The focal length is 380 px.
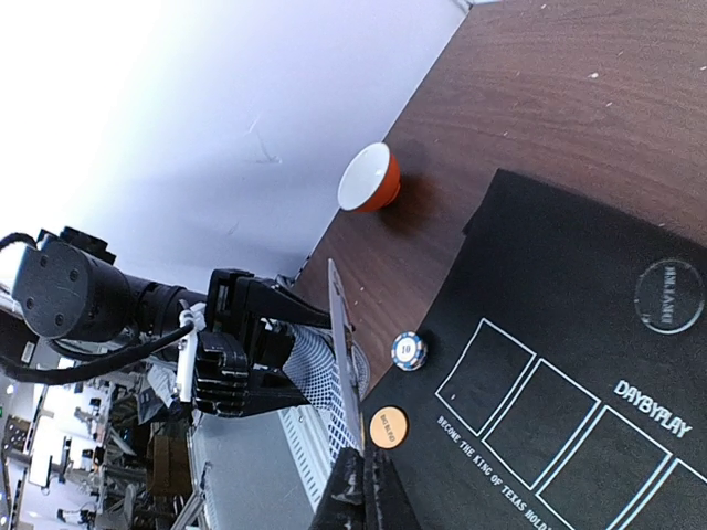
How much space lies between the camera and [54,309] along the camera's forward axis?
0.165 metres

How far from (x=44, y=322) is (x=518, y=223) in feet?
1.344

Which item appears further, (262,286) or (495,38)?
(495,38)

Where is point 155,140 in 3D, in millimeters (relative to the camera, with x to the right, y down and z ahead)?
(-367, -218, 584)

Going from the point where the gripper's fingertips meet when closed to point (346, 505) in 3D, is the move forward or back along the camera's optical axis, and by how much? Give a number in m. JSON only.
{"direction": "back", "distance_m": 0.027}

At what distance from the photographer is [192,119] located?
594 millimetres

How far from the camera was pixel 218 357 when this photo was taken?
16.8cm

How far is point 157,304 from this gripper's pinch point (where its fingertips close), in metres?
0.209

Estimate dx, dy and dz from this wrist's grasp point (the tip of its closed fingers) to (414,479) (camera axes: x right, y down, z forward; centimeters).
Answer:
(5.7, 17.4, 25.4)

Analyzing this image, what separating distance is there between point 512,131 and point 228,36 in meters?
0.494

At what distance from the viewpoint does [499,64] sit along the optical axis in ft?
1.622

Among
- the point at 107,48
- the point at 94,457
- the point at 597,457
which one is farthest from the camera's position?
the point at 94,457

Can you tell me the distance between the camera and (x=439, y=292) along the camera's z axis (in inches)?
16.70

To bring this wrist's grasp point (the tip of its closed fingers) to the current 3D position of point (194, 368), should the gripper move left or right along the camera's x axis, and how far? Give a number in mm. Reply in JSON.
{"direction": "left", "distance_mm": 81}

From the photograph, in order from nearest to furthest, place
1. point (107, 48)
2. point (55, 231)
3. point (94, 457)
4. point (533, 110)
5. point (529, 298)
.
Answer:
point (529, 298) → point (533, 110) → point (107, 48) → point (55, 231) → point (94, 457)

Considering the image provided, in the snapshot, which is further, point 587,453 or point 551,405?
point 551,405

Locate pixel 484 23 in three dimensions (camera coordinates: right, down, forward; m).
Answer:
(0.229, -0.435, 0.563)

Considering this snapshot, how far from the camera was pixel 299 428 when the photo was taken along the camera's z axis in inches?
21.09

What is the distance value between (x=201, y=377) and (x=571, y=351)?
286mm

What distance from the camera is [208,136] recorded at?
619mm

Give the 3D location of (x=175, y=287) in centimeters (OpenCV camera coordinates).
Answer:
(-13.6, 1.9, 25.5)

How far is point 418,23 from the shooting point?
651 millimetres

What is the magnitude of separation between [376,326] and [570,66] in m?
0.434

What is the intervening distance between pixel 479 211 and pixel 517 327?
0.476 ft

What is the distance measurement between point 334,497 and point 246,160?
67.7 centimetres

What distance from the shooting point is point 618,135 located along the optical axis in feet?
1.010

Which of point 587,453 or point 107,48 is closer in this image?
point 587,453
